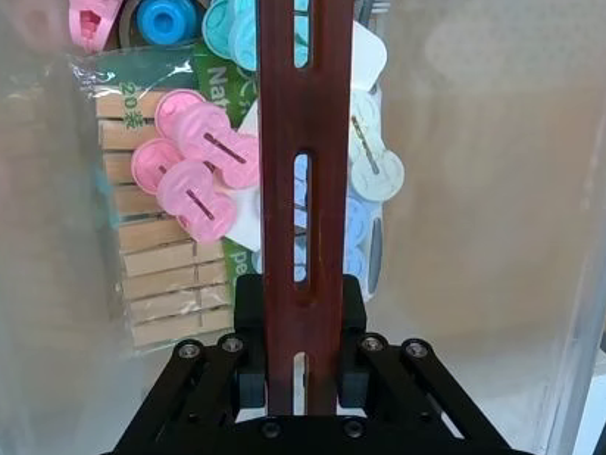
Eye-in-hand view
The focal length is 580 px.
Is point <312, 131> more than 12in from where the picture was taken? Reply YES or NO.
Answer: NO
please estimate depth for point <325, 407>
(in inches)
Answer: About 6.4in.
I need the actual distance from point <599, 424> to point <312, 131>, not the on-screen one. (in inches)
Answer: Close to 19.0in.
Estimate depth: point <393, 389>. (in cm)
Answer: Maybe 14.7cm.
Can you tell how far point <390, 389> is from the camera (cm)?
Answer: It's 14.7cm away.
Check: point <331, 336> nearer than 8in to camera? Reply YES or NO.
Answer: YES
